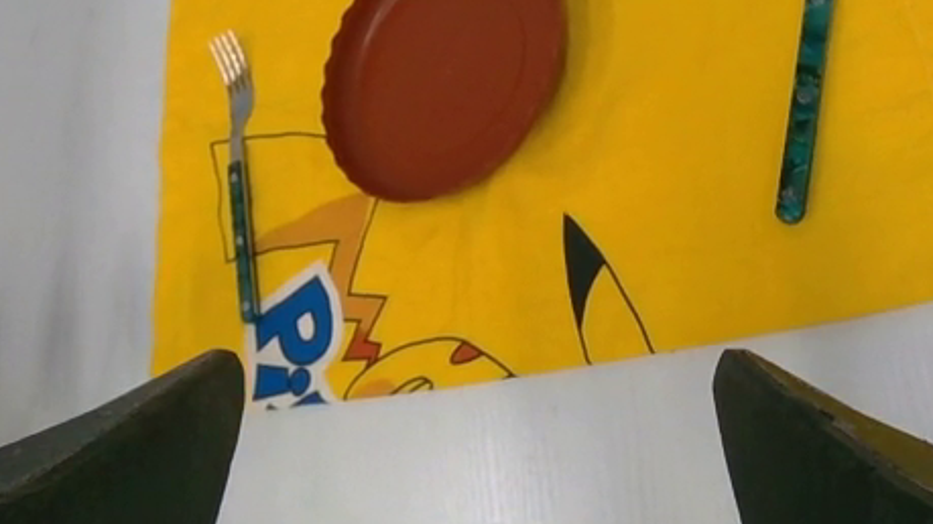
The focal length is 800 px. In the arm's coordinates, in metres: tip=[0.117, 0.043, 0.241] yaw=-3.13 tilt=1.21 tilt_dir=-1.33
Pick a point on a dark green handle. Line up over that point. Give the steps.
Dark green handle: pixel (810, 74)
Spot straight below the gripper: (766, 426)
Gap right in the picture ≈ 0.035 m
Gap up in the picture ≈ 0.153 m
Picture right, in the arm's axes = (cos(yaw), sin(yaw)) = (cos(-3.13), sin(-3.13)) = (-1.000, -0.012)
Picture up, in the arm's axes = (-sin(yaw), cos(yaw)) = (0.012, -1.000)
Move = gap right · picture right + gap up · picture up = 0.035 · (-1.000, -0.012) + 0.153 · (0.012, -1.000) = (-0.033, -0.153) m
Goal = tip + move = (0.117, 0.043) + (-0.033, -0.153) = (0.084, -0.110) m
Distance to move = √((-0.033)² + (-0.153)²) = 0.157 m
Lined up to begin with (within 0.02 m)? 0.157 ≥ 0.02, so no
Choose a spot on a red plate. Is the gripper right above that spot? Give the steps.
Red plate: pixel (444, 70)
Spot straight below the gripper: (766, 426)
Gap right in the picture ≈ -0.167 m
Gap up in the picture ≈ 0.213 m
Picture right, in the arm's axes = (cos(yaw), sin(yaw)) = (cos(-3.13), sin(-3.13)) = (-1.000, -0.012)
Picture up, in the arm's axes = (-sin(yaw), cos(yaw)) = (0.012, -1.000)
Move = gap right · picture right + gap up · picture up = -0.167 · (-1.000, -0.012) + 0.213 · (0.012, -1.000) = (0.170, -0.211) m
Goal = tip + move = (0.117, 0.043) + (0.170, -0.211) = (0.287, -0.168) m
Distance to move = √(0.170² + (-0.211)²) = 0.271 m
Lined up (within 0.02 m)? 0.271 ≥ 0.02, so no
